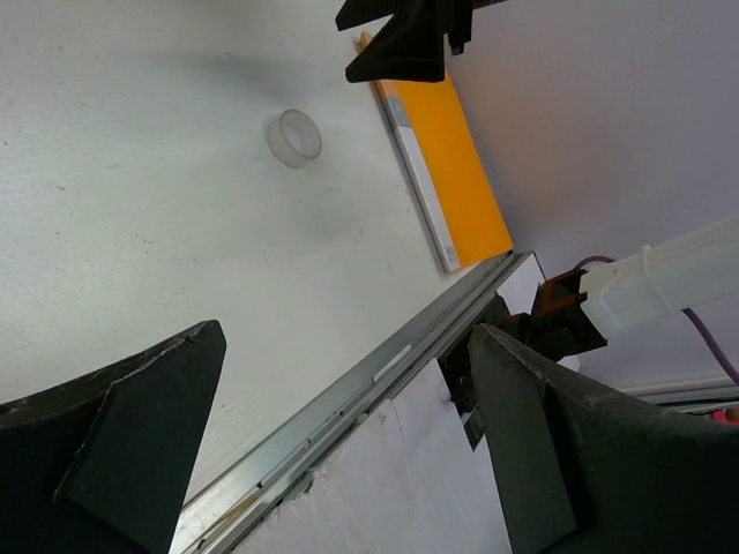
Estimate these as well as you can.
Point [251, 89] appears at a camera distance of 41 cm.
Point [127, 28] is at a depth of 33 cm.
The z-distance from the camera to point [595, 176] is 70 cm.
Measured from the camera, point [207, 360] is 14 cm away.
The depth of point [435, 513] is 43 cm.
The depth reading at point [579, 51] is 65 cm.
